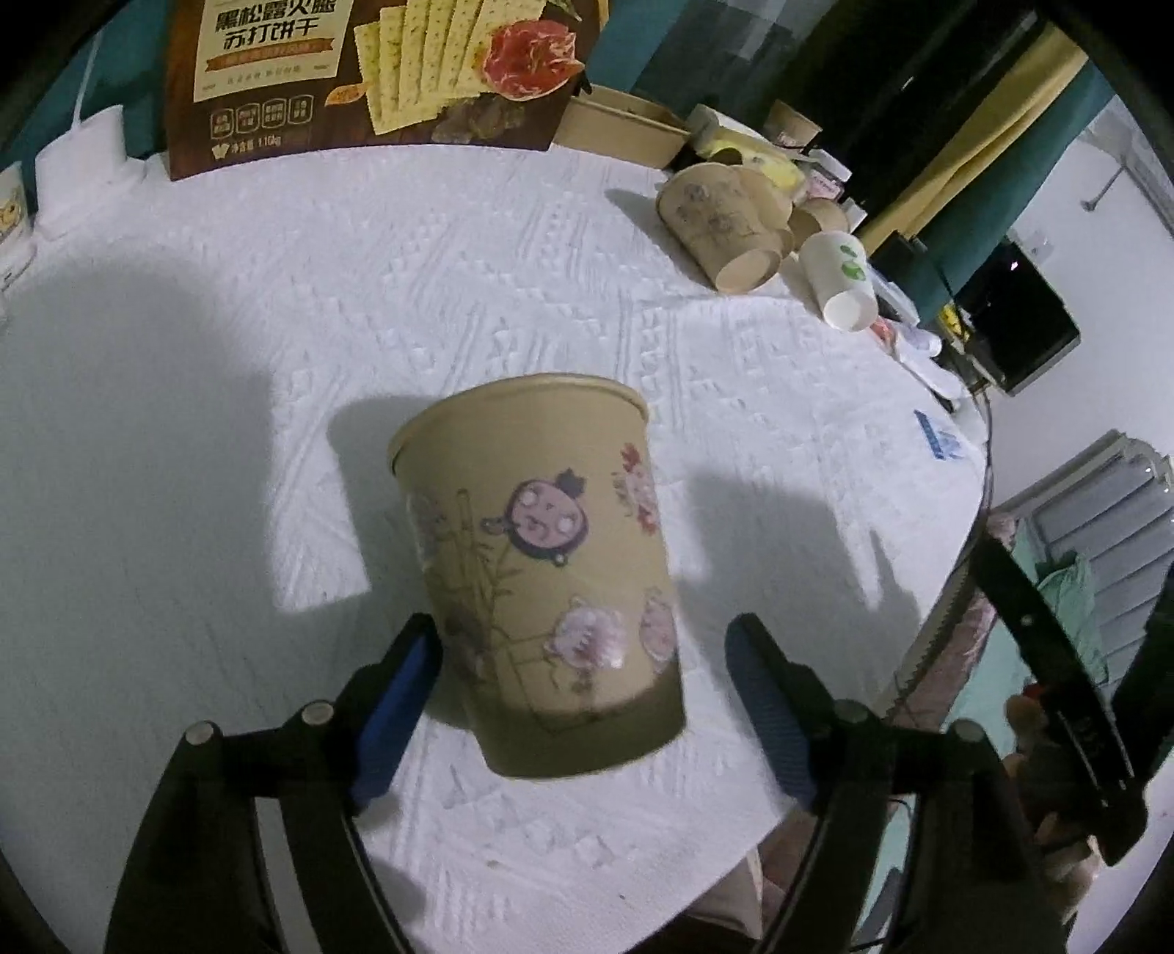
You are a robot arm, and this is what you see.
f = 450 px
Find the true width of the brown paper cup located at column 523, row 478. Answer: About 2.2in.
